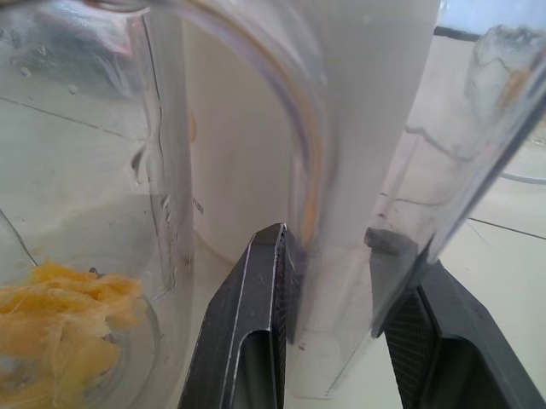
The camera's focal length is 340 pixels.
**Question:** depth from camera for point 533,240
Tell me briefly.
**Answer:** Its depth is about 9.1 in.

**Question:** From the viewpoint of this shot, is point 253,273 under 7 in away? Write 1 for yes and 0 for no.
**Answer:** 1

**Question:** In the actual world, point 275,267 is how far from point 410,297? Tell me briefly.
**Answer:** That's roughly 1.1 in.

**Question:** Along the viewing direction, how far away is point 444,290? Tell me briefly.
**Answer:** Estimated at 2.6 in.

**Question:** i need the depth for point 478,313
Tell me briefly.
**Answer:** 2.5 in, roughly.

